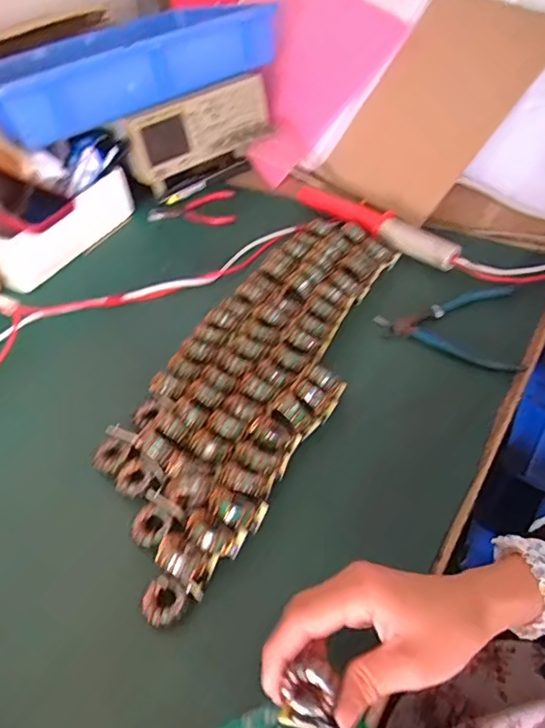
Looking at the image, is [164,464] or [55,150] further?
[55,150]

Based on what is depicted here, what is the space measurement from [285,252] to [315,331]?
0.446ft

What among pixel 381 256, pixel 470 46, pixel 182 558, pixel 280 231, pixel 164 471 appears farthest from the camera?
pixel 470 46

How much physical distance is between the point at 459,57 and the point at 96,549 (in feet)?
3.096

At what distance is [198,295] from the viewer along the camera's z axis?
2.207ft

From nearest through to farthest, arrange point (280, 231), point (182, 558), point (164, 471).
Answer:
point (182, 558)
point (164, 471)
point (280, 231)

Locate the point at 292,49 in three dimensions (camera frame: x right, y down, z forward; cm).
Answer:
(3.9, -61.7, 105.3)

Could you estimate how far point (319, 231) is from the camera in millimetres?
656

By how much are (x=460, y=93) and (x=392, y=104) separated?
19.2 cm

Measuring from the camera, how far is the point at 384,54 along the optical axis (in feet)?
2.788

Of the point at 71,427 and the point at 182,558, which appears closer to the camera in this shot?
the point at 182,558

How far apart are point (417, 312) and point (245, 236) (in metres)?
0.288

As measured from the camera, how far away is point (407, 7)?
71.9 centimetres

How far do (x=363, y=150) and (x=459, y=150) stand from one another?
0.282m

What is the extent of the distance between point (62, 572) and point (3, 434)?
8.23 inches

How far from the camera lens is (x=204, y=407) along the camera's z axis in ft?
1.586

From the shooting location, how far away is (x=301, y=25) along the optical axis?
984 millimetres

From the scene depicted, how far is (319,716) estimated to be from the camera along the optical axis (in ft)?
0.971

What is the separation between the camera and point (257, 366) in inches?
20.11

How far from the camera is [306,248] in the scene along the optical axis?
0.632 m

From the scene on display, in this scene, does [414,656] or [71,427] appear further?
[71,427]

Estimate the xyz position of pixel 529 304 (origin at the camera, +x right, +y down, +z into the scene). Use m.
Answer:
(0.280, -0.065, 0.584)

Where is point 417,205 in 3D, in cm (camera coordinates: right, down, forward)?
(39.5, -43.0, 145.7)
